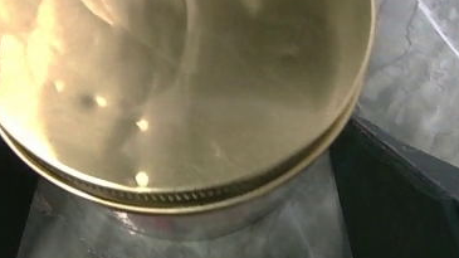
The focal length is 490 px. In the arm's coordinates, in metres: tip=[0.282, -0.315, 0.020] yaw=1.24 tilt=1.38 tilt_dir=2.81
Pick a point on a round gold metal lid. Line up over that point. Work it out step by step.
Round gold metal lid: pixel (167, 35)
Spot straight below the gripper: (187, 117)
Offset right in the image ≈ -0.002 m
Offset up in the image ≈ -0.008 m (measured parallel to the ground, though from here the point appears above the landing spot)
Image right, in the arm's axes = (cos(yaw), sin(yaw)) = (cos(1.24), sin(1.24)) = (0.325, 0.946)
Image up, in the arm's axes = (-sin(yaw), cos(yaw)) = (-0.946, 0.325)
Move = offset right × image right + offset up × image up = -0.002 × (0.325, 0.946) + (-0.008) × (-0.946, 0.325) = (0.007, -0.004) m
Target = tip + move = (0.282, -0.315) + (0.007, -0.004) = (0.289, -0.319) m
Distance to move = √(0.007² + (-0.004)²) = 0.008 m
Lined up before moving (within 0.02 m)? 0.008 < 0.02, so yes
